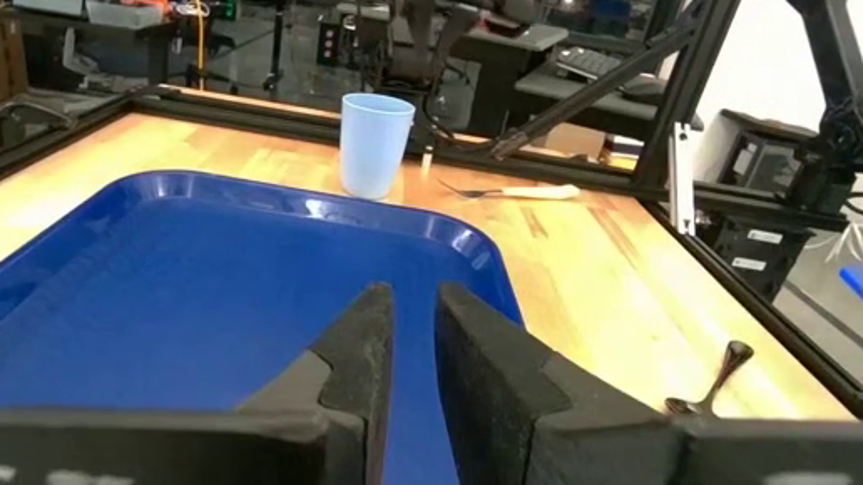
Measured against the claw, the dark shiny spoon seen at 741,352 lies right.
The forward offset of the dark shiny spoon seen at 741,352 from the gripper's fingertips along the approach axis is 27.3 centimeters.
